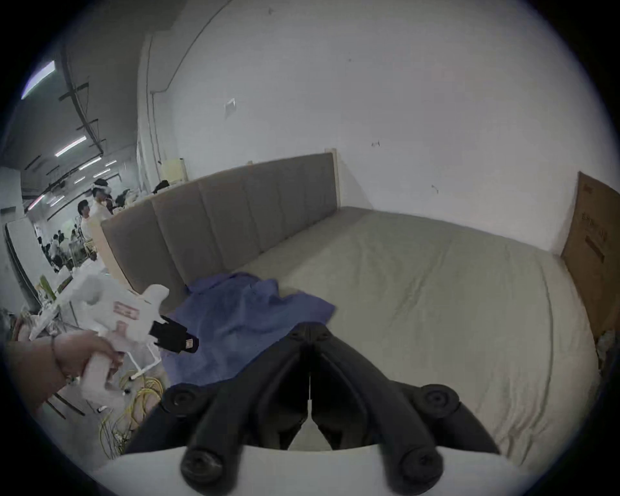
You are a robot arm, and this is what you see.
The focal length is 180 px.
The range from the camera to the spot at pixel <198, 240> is 20.4 inches.
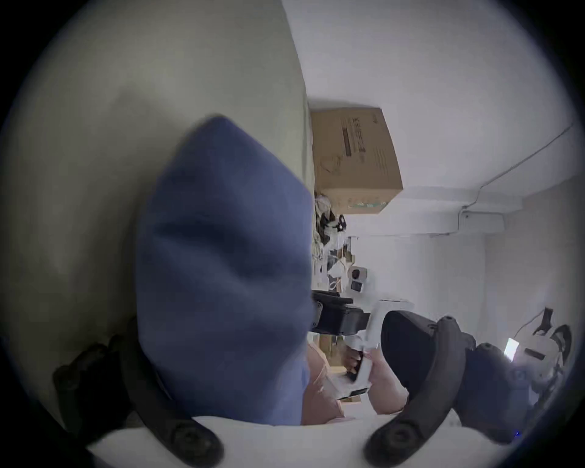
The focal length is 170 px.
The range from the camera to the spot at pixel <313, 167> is 34.4 inches.
